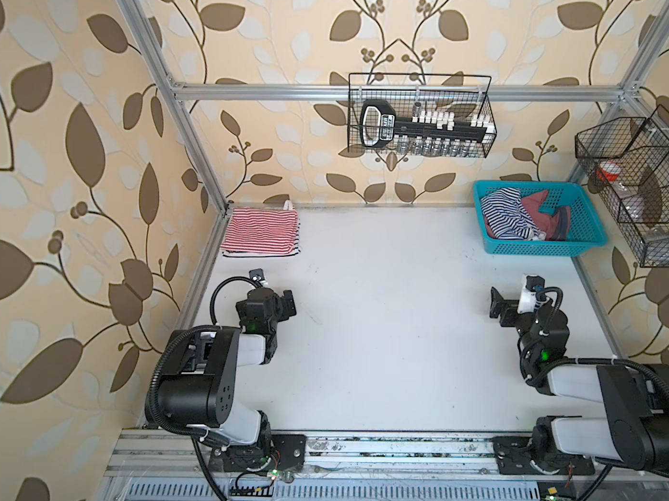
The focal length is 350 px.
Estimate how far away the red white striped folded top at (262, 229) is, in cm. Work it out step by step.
Edges: (225, 232), (299, 226)
Actual span ~ 23.3 cm
Apparent span = sqrt((299 - 225)**2 + (232 - 226)**2) = 74 px
Depth = focal length * actual span / apparent span = 350 * 23.3 / 74 = 110.2 cm
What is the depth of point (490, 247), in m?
1.072
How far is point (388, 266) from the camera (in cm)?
106.7
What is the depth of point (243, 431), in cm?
59.9
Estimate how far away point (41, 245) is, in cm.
60.2
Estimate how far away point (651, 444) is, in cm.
42.2
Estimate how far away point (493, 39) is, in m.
0.847
